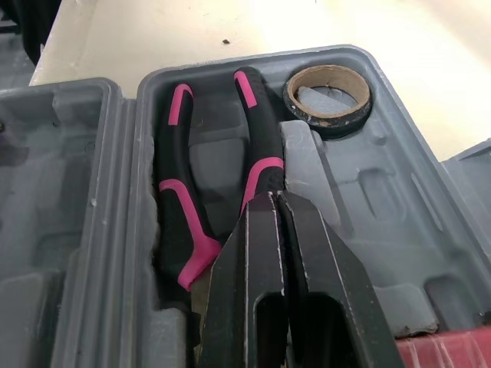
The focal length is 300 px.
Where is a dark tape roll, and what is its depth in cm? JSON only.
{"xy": [331, 126], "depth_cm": 13.1}
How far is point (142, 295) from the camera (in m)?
0.094
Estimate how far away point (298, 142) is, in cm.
12.9
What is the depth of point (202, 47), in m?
0.192
